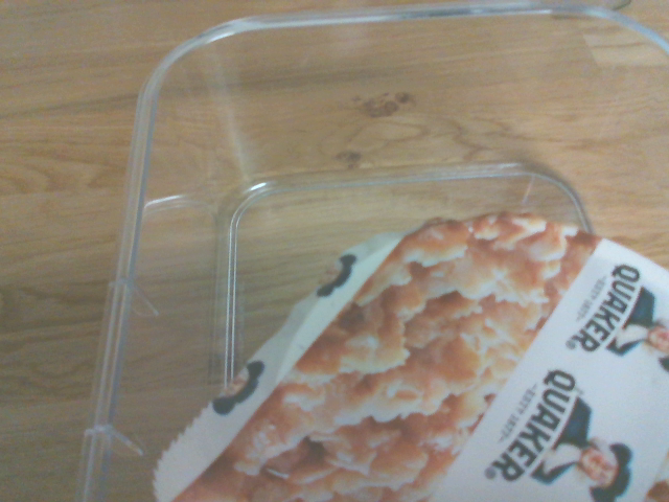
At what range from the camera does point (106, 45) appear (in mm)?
333

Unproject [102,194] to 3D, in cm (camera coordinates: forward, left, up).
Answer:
(27.8, 10.2, 2.2)

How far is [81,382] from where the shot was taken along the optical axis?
23.1cm

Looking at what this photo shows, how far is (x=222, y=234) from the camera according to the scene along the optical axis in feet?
0.874

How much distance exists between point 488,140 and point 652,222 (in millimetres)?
76

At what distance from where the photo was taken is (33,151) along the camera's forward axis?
29.3cm

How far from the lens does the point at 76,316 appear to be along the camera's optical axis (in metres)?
0.246

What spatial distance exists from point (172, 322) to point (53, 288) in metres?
0.053

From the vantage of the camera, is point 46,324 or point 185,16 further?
point 185,16

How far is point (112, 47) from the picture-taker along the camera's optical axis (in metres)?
0.332

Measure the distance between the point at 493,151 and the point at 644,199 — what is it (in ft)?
0.214

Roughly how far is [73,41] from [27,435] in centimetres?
21.0

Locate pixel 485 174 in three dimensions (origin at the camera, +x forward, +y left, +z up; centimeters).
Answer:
(27.9, -6.6, 3.1)

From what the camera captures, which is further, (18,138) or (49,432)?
(18,138)

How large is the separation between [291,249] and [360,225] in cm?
3.1

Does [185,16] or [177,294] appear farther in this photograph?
[185,16]

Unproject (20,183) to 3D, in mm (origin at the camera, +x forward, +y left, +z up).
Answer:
(283, 139, 27)

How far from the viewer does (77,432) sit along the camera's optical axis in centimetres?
22.1

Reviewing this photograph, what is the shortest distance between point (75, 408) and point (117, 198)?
3.68 inches

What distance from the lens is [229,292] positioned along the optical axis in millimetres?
250

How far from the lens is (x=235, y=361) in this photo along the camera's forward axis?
0.235 meters
